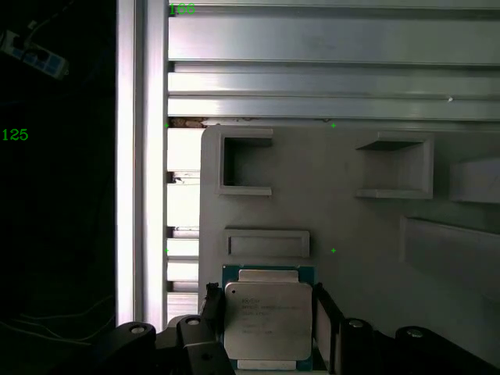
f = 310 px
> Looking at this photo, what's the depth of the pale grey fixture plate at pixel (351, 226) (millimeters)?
217
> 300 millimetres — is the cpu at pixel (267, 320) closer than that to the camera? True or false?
True
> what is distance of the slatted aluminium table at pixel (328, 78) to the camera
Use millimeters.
222
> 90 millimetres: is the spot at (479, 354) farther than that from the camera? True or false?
True
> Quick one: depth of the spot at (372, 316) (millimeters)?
219
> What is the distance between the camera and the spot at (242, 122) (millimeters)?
225
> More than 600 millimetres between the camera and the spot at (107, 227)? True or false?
True
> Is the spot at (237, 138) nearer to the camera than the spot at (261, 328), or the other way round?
spot at (261, 328)
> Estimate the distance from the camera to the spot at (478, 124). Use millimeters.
223
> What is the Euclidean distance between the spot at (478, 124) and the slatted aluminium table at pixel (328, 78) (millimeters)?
115
